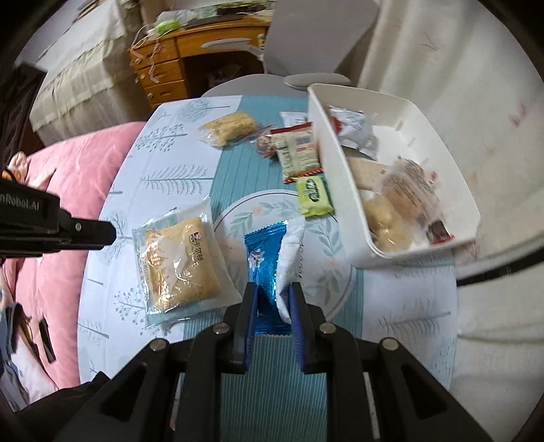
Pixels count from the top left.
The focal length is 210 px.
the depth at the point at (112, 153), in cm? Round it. 50 cm
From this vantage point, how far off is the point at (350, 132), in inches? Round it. 12 in
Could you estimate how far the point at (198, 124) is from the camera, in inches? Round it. 15 in
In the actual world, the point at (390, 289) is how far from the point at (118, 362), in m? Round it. 0.42 m
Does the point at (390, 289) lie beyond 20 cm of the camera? yes
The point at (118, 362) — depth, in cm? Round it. 20 cm
